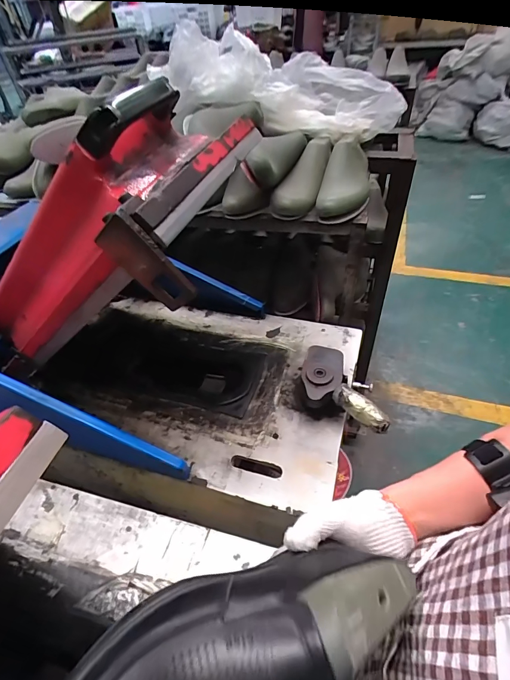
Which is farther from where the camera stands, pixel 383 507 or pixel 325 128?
pixel 325 128

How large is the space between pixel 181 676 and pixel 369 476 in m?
1.350

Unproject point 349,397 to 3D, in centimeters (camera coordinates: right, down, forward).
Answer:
(14.3, 8.6, 56.2)

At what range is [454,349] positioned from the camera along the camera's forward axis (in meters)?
1.914

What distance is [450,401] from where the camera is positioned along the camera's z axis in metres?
1.668

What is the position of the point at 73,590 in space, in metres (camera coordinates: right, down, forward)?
(-0.229, 0.316, 0.471)

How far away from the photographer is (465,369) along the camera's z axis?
182.6 cm

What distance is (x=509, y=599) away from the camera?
20.9cm

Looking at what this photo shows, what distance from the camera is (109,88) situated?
1.315 m

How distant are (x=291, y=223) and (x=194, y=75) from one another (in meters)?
0.377

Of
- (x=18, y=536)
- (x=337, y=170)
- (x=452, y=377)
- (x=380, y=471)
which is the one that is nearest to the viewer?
(x=18, y=536)

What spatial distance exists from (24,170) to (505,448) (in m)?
1.005

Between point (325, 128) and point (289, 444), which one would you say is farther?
point (325, 128)

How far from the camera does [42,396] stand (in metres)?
0.539

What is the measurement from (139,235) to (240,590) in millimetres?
294

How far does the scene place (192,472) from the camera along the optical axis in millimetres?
570

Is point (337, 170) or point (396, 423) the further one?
point (396, 423)

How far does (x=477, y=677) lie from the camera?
0.699 feet

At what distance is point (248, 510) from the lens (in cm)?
55.7

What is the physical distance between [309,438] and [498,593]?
37.8 cm

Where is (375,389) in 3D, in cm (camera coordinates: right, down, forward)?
(55.9, 22.8, 172.0)

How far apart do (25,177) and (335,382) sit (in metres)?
0.797

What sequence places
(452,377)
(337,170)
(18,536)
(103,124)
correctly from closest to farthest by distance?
(103,124), (18,536), (337,170), (452,377)
